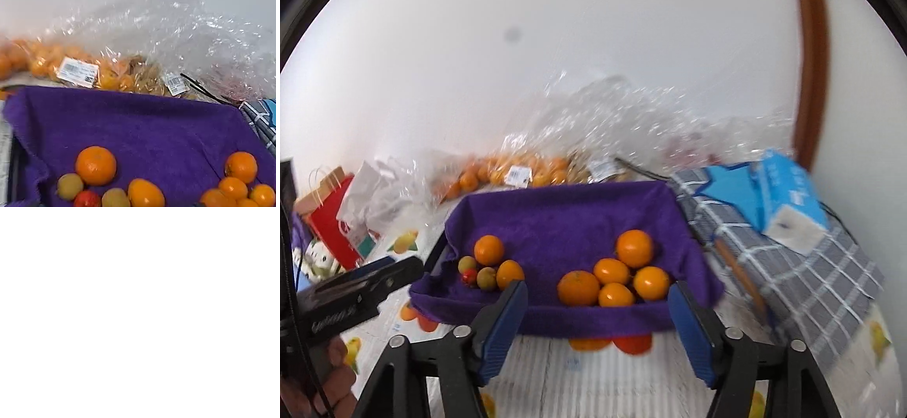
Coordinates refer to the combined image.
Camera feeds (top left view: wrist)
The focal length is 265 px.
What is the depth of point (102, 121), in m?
0.35
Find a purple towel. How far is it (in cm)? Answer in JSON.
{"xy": [148, 120], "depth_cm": 37.2}
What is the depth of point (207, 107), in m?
0.39
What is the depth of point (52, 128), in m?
0.31
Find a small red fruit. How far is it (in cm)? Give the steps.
Position in the image: (86, 202)
Edges: (73, 202), (100, 202)
Size in the image = 100 - 73 = 27 px
True size ≈ 2.4 cm
Distance = focal length · true size / size in the image = 265 · 2.4 / 27 = 23.6 cm
